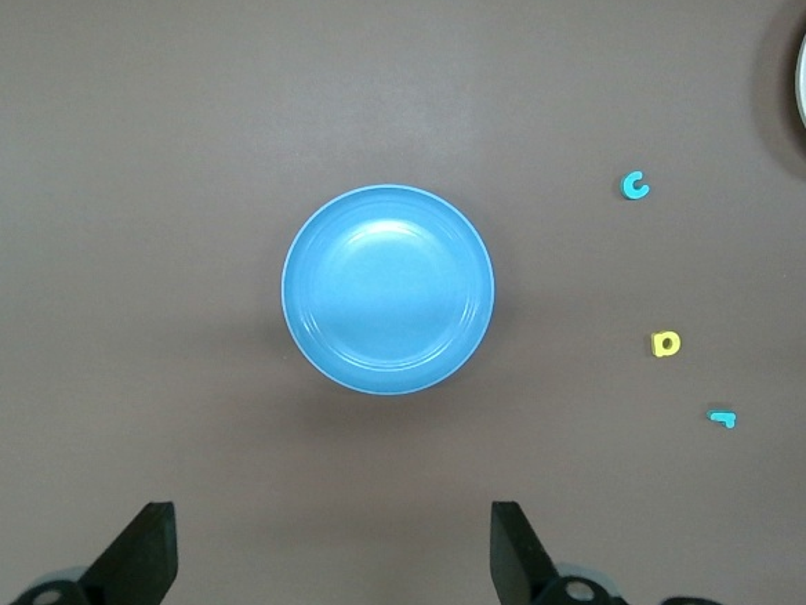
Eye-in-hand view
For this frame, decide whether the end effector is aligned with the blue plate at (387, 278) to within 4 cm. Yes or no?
No
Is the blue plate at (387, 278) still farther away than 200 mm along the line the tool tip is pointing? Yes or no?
Yes
